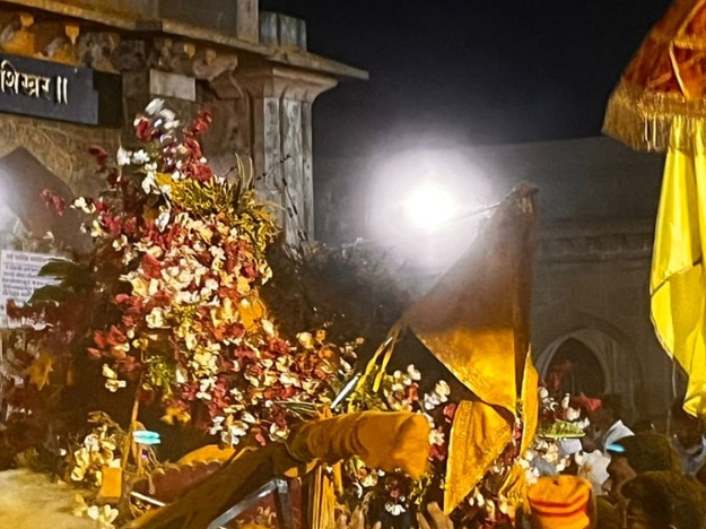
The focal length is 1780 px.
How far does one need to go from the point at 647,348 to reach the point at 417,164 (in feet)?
12.5

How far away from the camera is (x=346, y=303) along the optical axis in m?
6.63

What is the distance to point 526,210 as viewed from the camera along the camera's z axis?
5.84 m

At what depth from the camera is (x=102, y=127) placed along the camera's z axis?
15.8m

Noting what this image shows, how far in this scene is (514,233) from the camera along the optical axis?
229 inches

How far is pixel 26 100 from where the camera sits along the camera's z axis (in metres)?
15.0

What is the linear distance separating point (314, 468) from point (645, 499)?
3.93 feet

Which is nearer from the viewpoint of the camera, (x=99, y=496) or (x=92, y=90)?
(x=99, y=496)

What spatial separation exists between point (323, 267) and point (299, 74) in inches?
401

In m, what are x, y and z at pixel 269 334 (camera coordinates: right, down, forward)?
(-0.29, 0.24, 6.06)

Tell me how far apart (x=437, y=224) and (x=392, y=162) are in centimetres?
1286

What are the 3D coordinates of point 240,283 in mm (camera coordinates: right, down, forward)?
(-386, 64, 6070)

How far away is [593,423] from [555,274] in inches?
379

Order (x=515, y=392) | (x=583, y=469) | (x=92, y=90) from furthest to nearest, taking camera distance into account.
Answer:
(x=92, y=90) > (x=583, y=469) > (x=515, y=392)

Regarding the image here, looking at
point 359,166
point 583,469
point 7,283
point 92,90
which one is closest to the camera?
point 583,469

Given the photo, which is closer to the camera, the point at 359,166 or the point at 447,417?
the point at 447,417

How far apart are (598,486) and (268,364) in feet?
10.1

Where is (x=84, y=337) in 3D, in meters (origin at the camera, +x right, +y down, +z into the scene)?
(-0.93, 0.25, 6.08)

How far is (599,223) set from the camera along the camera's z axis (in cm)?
2120

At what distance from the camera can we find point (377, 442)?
5.03 meters

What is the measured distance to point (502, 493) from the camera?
20.1 feet

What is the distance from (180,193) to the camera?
20.1 feet

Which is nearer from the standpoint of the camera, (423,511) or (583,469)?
(423,511)
